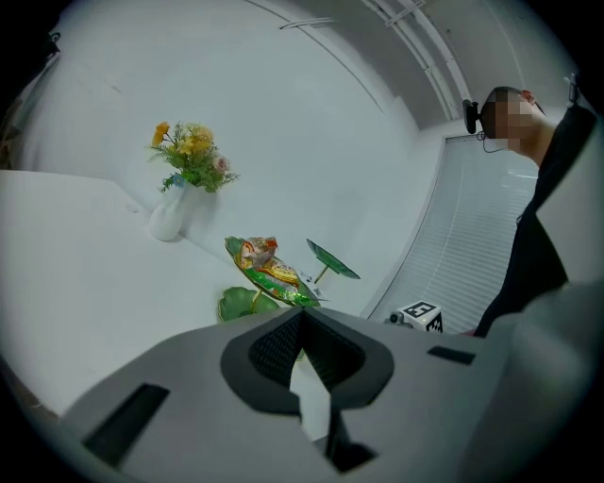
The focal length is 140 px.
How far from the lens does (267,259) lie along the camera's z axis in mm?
225

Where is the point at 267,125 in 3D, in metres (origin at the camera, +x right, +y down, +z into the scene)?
(-0.150, -0.495, 0.513)

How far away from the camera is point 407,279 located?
56.4cm

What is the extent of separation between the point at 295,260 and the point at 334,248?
0.193 metres

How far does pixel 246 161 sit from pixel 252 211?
21.0 cm

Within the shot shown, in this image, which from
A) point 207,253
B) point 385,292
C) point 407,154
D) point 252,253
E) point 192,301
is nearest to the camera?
point 252,253

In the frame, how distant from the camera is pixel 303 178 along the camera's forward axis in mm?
614

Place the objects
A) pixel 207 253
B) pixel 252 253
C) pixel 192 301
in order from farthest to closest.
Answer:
pixel 207 253 > pixel 192 301 > pixel 252 253

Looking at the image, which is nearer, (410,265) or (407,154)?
(410,265)

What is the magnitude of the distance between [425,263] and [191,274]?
89.9 centimetres

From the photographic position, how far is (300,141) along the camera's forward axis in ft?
1.881

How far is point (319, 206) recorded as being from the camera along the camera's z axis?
667 millimetres

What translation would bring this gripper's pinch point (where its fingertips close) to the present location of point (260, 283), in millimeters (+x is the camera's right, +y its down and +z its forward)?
(-70, 13, 96)

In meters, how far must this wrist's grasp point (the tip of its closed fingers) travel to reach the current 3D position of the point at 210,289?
0.363

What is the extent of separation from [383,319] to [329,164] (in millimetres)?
769

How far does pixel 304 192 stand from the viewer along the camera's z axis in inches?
24.77

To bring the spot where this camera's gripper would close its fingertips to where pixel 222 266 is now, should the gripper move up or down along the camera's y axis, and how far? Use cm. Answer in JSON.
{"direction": "down", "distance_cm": 5.4}

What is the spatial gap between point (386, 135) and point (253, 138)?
2.658 ft

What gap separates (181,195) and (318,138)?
0.620 m

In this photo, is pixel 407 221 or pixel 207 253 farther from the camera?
pixel 407 221

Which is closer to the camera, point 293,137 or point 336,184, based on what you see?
point 293,137

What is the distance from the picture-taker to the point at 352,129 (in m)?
0.641

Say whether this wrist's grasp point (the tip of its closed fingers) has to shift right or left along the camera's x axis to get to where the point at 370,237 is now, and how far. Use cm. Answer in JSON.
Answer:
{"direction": "right", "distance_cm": 32.2}

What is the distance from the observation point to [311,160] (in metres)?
0.609

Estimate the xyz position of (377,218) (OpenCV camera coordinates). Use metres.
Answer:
(0.371, -0.105, 0.653)

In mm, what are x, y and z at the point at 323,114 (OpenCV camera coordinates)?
(107, -634, 580)

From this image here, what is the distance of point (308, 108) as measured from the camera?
0.552 meters
